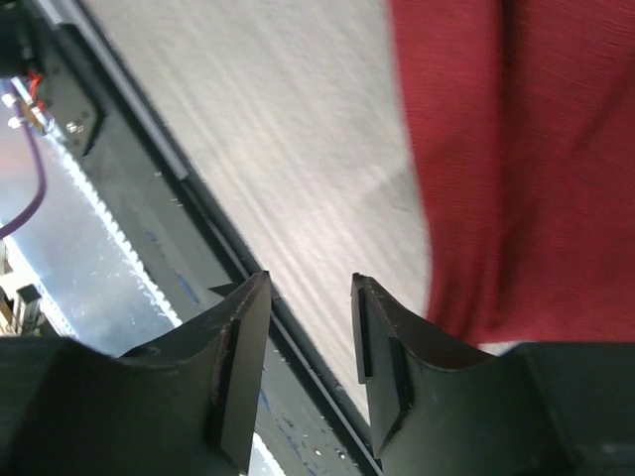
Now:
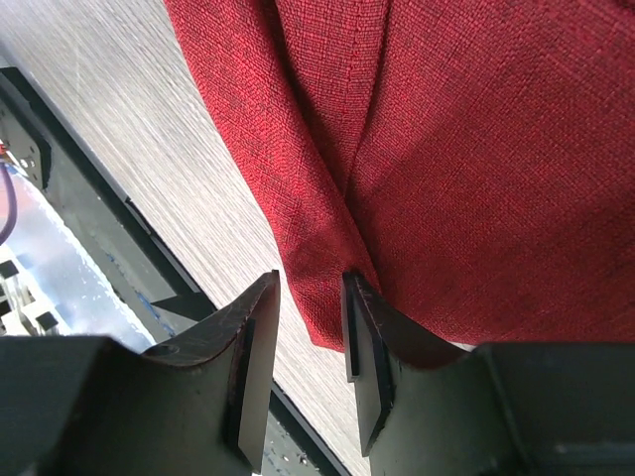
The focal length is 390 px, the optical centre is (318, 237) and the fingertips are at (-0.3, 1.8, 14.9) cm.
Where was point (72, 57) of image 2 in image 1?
[179, 26]
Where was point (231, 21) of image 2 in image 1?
[470, 30]
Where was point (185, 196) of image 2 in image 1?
[285, 186]
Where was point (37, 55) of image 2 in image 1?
[127, 18]
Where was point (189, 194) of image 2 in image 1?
[291, 184]
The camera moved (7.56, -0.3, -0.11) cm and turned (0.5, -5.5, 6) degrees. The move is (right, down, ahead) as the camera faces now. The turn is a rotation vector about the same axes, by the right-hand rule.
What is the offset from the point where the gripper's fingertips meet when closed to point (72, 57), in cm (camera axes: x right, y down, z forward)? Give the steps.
Same point in image 1: (179, 26)
Lens distortion: small
Without the rotation = (179, 26) rotated by (-0.5, 5.5, -6) degrees = (200, 50)
Disparity in x = 200 - 72 = 128 px
Pixels from centre = 200 - 318 = -118 px
Depth = (focal length · move right - pixels from centre · move ahead) / disparity = (390 · 7.56 - (-118) · (-0.11)) / 128 = (2948.4 - 12.98) / 128 = 2935.42 / 128 = 22.9 cm
Right of the camera ≈ -14.6 cm
Down from the camera ≈ -10.8 cm
From the fingertips = (right, down, depth) - fingertips = (-14.6, -10.8, 22.9) - (-0.3, 1.8, 14.9) = (-14.3, -12.6, 8.0) cm
If I closed now, would that point be between the fingertips? no
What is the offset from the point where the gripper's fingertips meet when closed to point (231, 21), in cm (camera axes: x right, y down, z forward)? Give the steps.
Same point in image 1: (470, 30)
Lens distortion: small
Without the rotation = (470, 30) rotated by (-0.5, 5.5, -6) degrees = (490, 9)
Disparity in x = 490 - 231 = 259 px
Pixels from centre = 490 - 318 = 172 px
Depth = (focal length · move right - pixels from centre · move ahead) / disparity = (390 · 7.56 - 172 · (-0.11)) / 259 = (2948.4 - (-18.92)) / 259 = 2967.32 / 259 = 11.5 cm
Right of the camera = (x - centre x) · depth / focal length = (231 - 318) · 11.5 / 390 = -2.6 cm
Down from the camera = (y - centre y) · depth / focal length = (21 - 237) · 11.5 / 390 = -6.4 cm
From the fingertips = (right, down, depth) - fingertips = (-2.6, -6.4, 11.5) - (-0.3, 1.8, 14.9) = (-2.3, -8.2, -3.4) cm
If I closed now, would that point be between the fingertips? no
